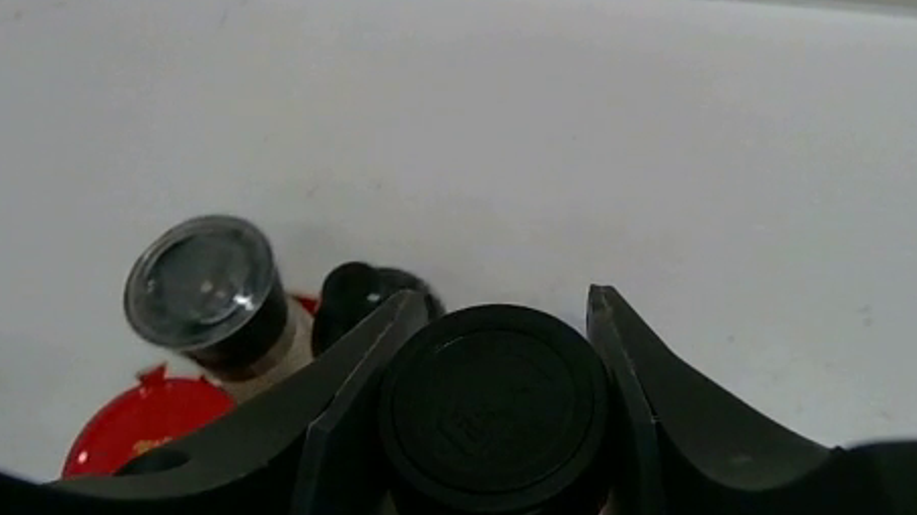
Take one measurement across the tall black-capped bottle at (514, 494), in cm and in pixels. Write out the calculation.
Real span ≈ 2.8 cm
Opposite edges: (394, 498), (607, 491)
Span in pixels = √((607 - 394)² + (498 - 491)²) = 213 px
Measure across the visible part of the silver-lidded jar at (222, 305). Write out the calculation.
Real span ≈ 5.3 cm
Opposite edges: (157, 343), (279, 273)
Span in pixels = √((279 - 157)² + (343 - 273)²) = 141 px
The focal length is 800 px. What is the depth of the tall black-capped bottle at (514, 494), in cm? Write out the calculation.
Depth = focal length · real span / span in pixels = 800 · 2.8 / 213 = 10.5 cm
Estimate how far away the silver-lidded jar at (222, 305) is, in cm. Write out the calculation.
Depth = focal length · real span / span in pixels = 800 · 5.3 / 141 = 30.1 cm
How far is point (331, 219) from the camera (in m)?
0.501
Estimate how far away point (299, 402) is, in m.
0.091
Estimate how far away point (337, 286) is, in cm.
30.8
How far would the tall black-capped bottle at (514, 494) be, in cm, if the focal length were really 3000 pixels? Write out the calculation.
Depth = focal length · real span / span in pixels = 3000 · 2.8 / 213 = 39.4 cm
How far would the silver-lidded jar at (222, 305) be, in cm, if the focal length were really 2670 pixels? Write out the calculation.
Depth = focal length · real span / span in pixels = 2670 · 5.3 / 141 = 100.4 cm
